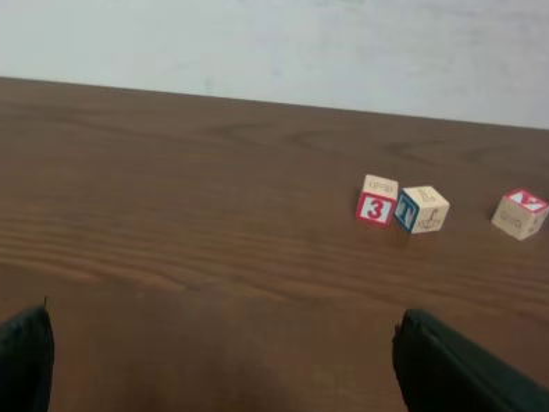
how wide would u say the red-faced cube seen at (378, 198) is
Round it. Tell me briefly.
The red-faced cube seen at (378, 198): about 3 cm.
